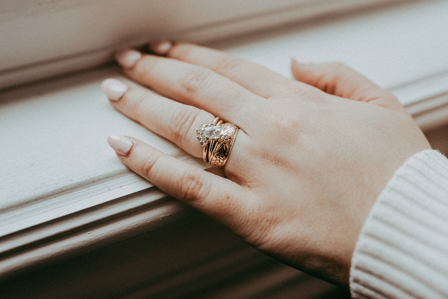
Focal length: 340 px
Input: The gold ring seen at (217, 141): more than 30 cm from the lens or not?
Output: No.
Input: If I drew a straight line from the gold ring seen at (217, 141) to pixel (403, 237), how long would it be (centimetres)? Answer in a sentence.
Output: From the gold ring seen at (217, 141) to pixel (403, 237) it is 7.2 cm.
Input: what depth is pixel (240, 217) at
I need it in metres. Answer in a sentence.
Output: The depth of pixel (240, 217) is 0.123 m.
